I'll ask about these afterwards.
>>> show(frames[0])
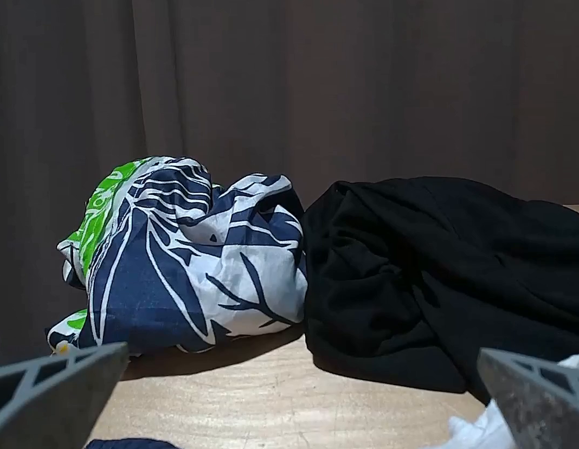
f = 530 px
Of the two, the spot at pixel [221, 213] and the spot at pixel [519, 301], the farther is the spot at pixel [221, 213].
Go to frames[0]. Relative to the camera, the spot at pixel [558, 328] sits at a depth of 0.243 metres.
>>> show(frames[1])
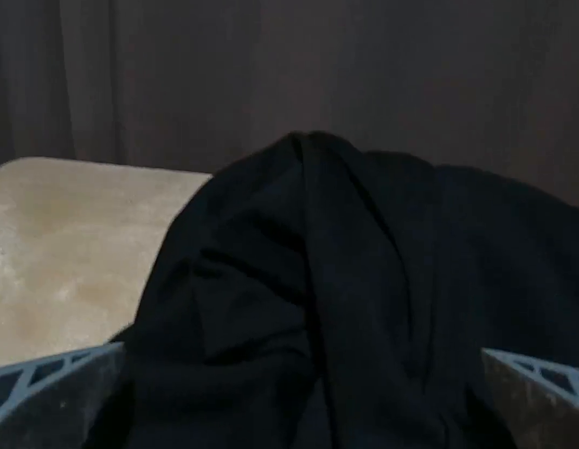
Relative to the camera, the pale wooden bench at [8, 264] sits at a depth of 0.226 metres.
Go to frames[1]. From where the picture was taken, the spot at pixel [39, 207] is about 0.263 metres away.
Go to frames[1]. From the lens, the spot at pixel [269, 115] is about 0.861 metres away.
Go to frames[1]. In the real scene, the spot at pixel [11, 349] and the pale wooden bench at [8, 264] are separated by 0.051 metres, point to point.
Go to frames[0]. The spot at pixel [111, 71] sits 1.003 metres from the camera.
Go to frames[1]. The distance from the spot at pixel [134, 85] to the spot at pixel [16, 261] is 0.633 metres.
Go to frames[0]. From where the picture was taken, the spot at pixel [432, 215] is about 0.309 metres away.
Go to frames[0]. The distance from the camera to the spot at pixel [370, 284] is 0.287 metres.
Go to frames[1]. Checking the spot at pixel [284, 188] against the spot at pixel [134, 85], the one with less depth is the spot at pixel [284, 188].
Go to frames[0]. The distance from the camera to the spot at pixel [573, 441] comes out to 0.077 metres.
